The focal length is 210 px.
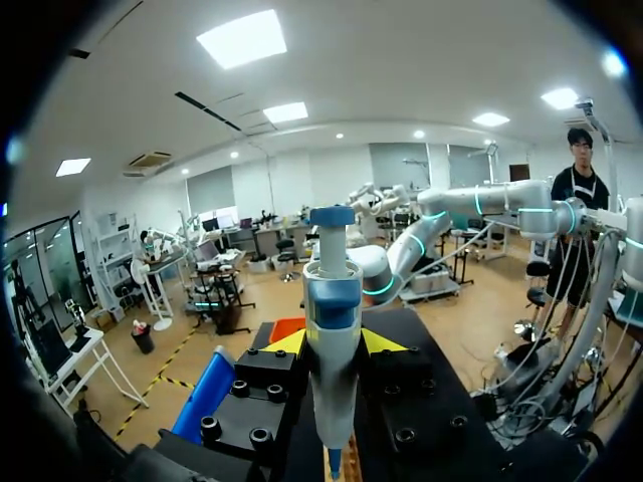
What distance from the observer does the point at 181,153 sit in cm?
295.1

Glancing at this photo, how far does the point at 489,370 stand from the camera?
109.7 centimetres

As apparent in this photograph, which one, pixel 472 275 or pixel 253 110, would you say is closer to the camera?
pixel 253 110

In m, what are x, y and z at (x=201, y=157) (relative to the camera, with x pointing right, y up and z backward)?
(-2.552, 1.841, -3.298)

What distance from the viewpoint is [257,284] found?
3.362 meters

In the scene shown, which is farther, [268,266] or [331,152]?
[331,152]

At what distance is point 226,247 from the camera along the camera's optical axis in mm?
5292

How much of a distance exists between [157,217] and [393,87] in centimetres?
556.1

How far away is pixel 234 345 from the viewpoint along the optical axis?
6.028 ft

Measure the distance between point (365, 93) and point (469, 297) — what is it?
2.952 meters

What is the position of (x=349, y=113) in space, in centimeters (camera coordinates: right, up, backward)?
(28.3, 232.1, -305.9)

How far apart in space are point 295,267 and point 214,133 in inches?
110.99

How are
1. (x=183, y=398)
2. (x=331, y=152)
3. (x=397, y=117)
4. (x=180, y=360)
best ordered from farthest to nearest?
(x=331, y=152)
(x=397, y=117)
(x=180, y=360)
(x=183, y=398)

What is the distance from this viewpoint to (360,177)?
516.6cm

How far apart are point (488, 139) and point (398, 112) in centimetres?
287.3

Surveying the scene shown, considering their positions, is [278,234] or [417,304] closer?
[417,304]

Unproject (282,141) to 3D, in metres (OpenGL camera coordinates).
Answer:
(-1.013, 2.261, -3.877)

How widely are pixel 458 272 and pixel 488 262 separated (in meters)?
0.852

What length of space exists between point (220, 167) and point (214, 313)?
4262 millimetres

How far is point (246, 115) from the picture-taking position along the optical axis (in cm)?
243.7

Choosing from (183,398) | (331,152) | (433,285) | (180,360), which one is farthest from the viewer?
(331,152)

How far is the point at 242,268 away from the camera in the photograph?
4.242 m

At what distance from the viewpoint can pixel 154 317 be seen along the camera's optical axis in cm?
231.0
